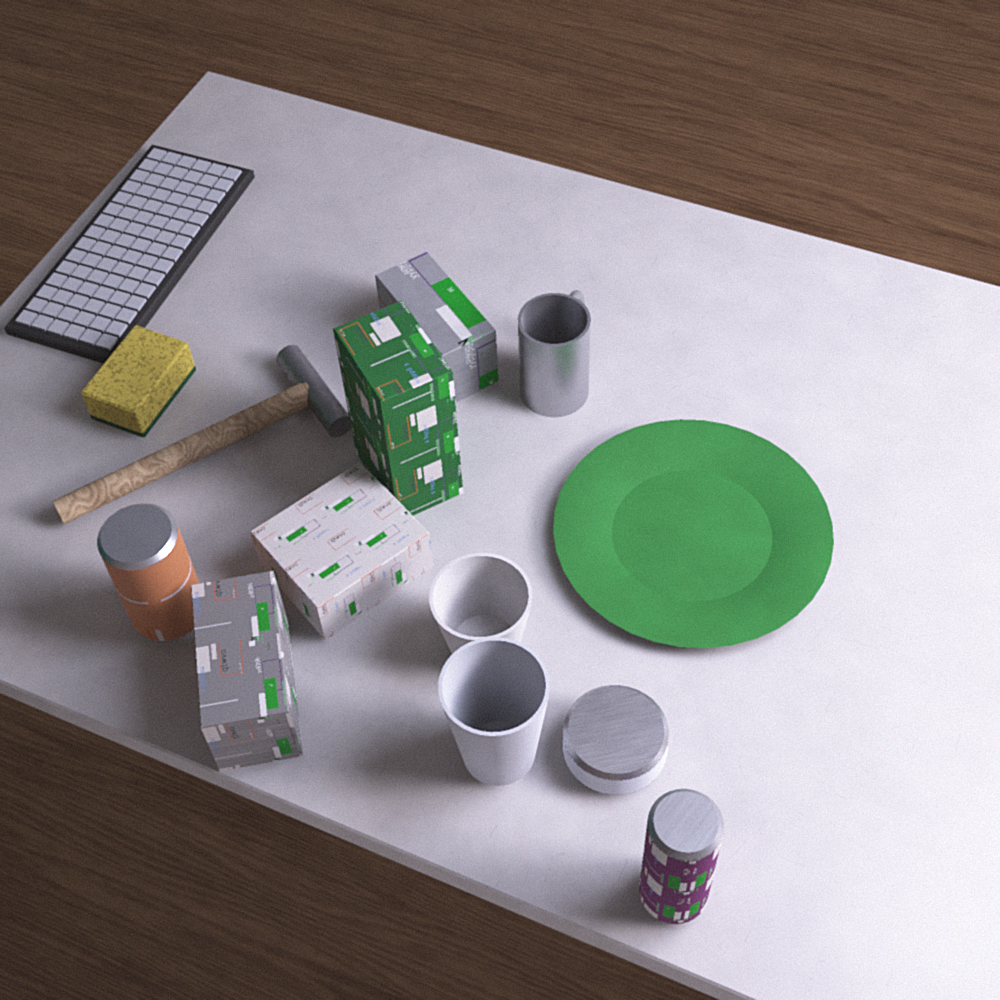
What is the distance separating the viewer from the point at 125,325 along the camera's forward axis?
144.4 centimetres

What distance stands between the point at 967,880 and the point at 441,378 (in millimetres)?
574

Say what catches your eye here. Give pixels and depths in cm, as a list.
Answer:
- mug [554, 366]: 131.7 cm
- cup [480, 599]: 122.9 cm

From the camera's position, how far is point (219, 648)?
3.752ft

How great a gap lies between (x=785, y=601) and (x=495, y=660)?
277 mm

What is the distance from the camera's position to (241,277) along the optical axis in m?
1.503

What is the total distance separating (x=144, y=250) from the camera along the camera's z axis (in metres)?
1.508

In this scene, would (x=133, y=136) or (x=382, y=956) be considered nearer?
(x=382, y=956)

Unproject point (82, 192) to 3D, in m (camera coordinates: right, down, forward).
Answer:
(-0.835, -0.615, 2.847)

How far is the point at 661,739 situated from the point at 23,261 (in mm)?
2021

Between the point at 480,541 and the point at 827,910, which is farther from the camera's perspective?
the point at 480,541

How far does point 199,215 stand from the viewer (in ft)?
5.040

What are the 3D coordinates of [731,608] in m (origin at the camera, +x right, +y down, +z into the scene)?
(0.200, 0.094, 1.233)

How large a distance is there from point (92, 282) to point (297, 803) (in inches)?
25.02

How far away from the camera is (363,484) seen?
1269 mm

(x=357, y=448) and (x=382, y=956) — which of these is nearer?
(x=357, y=448)

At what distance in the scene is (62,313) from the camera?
1.456 metres

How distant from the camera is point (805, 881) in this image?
3.598 feet
